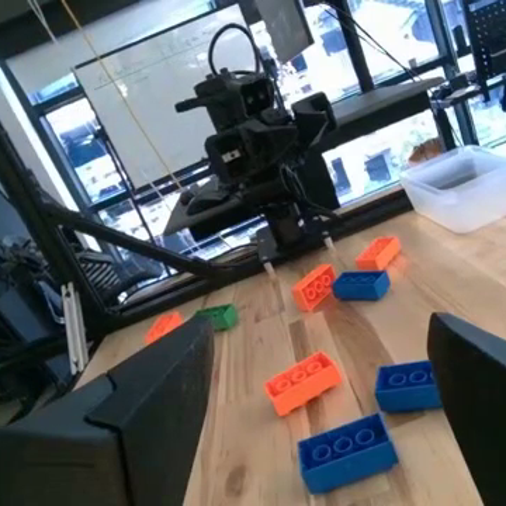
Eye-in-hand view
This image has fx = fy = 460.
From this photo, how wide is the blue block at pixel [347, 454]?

0.036 m.

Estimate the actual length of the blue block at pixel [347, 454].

0.065 m.

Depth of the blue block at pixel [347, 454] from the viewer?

0.310 m.

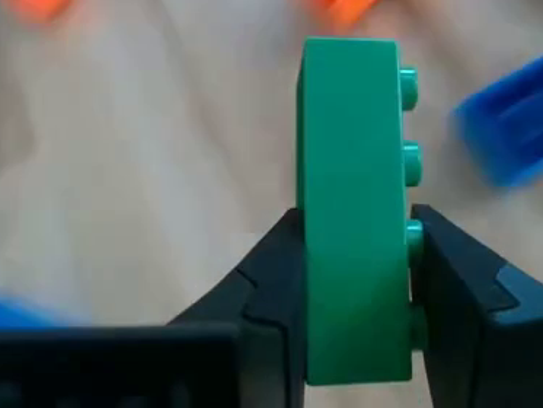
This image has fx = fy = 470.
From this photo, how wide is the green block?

0.019 m.

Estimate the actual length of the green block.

0.066 m.

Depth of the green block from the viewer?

0.093 m.

